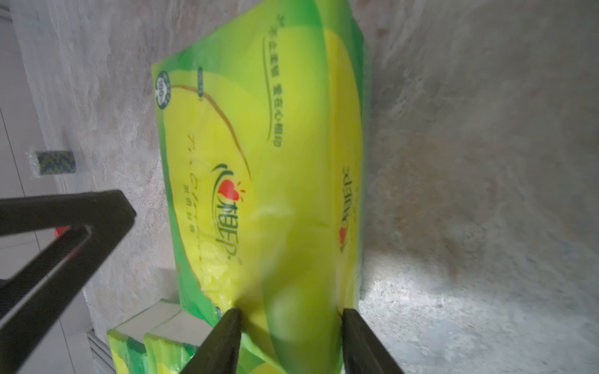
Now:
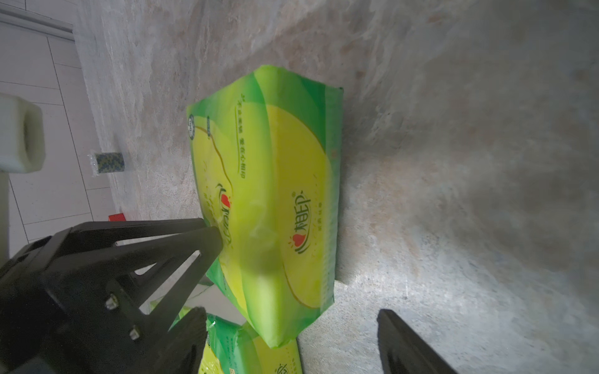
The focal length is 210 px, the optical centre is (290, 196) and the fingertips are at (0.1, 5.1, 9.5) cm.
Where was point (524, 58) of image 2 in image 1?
out of view
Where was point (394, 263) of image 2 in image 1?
[425, 265]
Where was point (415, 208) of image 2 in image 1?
[454, 194]
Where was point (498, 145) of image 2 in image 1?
[569, 109]
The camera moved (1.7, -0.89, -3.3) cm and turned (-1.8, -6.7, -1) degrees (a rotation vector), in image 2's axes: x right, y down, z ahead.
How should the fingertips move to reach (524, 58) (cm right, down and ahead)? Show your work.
Same point in image 1: out of view, so can't triangulate
Depth by eye ≈ 8.9 cm
Right of the camera ≈ 9.9 cm
Down from the camera ≈ -5.5 cm
Offset = (right, down, depth) − fingertips = (9.9, -5.5, 8.9) − (0.1, 5.1, 9.5) = (9.8, -10.6, -0.6) cm
Between the fingers? no
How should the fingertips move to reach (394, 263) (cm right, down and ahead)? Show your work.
Same point in image 1: (425, 265)
Lens distortion: small
Without the rotation = (425, 265) rotated by (1.8, 6.7, 1) degrees = (460, 266)
Disparity in x = 460 − 394 = 66 px
Pixels from centre = 460 − 290 = 170 px
Depth = (focal length × move right − pixels from centre × move ahead) ÷ disparity = (210 × 1.7 − 170 × (-3.3)) ÷ 66 = (357 − (-561)) ÷ 66 = 918 ÷ 66 = 13.9 cm
Right of the camera ≈ 6.9 cm
Down from the camera ≈ 4.1 cm
Offset = (right, down, depth) − fingertips = (6.9, 4.1, 13.9) − (0.1, 5.1, 9.5) = (6.8, -1.0, 4.4) cm
Between the fingers? no
